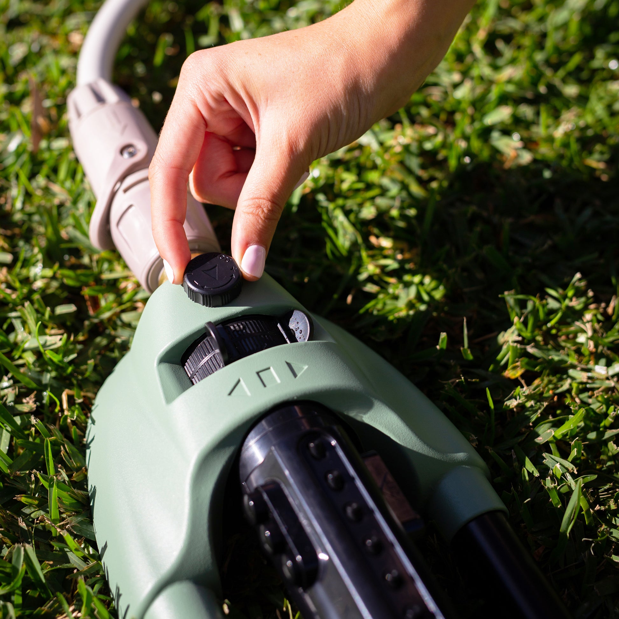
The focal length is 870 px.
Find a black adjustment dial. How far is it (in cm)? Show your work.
Position in the image: (242, 340)
Edge pixels: (181, 361), (310, 318)
Apparent size = sqrt((310 - 181)**2 + (361 - 318)**2) = 136 px
Real size ~ 5.3 cm
Depth = focal length * real size / apparent size = 870 * 5.3 / 136 = 33.9 cm
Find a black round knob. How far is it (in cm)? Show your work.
Position in the image: (212, 280)
Edge pixels: (183, 279), (242, 280)
Apparent size = sqrt((242 - 183)**2 + (280 - 279)**2) = 59 px
Real size ~ 2.3 cm
Depth = focal length * real size / apparent size = 870 * 2.3 / 59 = 33.9 cm
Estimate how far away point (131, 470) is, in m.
0.332
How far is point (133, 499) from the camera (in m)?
0.327
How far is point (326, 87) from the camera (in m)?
0.370
